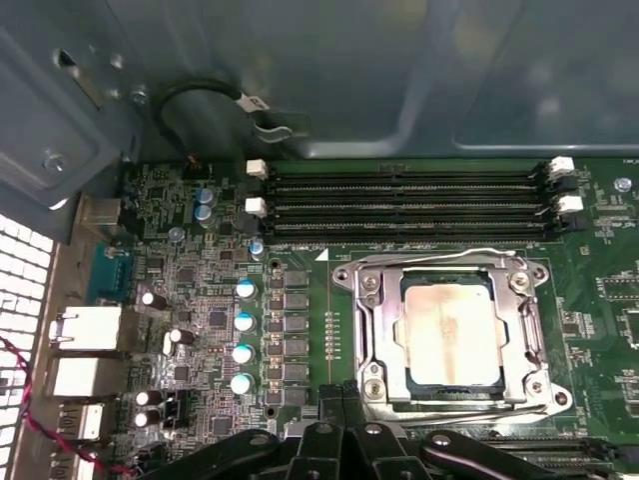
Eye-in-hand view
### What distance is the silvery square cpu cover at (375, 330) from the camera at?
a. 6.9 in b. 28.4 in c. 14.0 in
a

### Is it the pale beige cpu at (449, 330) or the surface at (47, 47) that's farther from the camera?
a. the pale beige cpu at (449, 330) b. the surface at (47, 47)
a

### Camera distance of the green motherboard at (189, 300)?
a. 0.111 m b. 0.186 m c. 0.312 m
b

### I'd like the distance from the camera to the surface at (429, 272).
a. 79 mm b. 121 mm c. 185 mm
c

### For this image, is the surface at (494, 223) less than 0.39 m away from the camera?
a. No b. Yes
b

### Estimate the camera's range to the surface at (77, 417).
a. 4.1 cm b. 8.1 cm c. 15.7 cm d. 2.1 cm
c

